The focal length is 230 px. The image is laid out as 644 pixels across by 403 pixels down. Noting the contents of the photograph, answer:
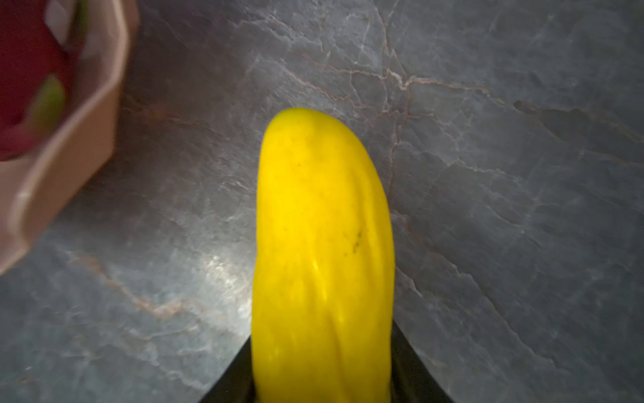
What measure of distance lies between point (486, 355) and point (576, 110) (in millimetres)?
119

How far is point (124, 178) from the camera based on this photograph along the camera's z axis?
14.5 cm

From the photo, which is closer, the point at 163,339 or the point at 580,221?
the point at 580,221

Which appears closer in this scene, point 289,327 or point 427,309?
point 289,327

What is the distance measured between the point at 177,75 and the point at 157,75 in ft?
0.047

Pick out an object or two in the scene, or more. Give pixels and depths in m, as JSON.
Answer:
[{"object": "yellow fruit", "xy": [320, 244], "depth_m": 0.065}]

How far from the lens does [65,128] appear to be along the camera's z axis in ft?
0.237

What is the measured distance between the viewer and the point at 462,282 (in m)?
0.113

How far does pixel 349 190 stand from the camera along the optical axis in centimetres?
7.0

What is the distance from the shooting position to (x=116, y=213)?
145mm

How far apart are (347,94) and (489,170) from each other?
0.082 metres

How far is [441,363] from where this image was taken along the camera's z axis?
0.113 metres

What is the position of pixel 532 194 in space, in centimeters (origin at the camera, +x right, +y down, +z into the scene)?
(10.1, 0.0, 11.0)

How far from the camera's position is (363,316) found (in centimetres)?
6.3

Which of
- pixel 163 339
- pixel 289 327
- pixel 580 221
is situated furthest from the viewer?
pixel 163 339

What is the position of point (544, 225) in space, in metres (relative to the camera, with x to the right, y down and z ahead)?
(0.106, 0.014, 0.108)

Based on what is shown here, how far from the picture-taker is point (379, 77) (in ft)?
0.404

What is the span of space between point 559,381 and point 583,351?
17mm
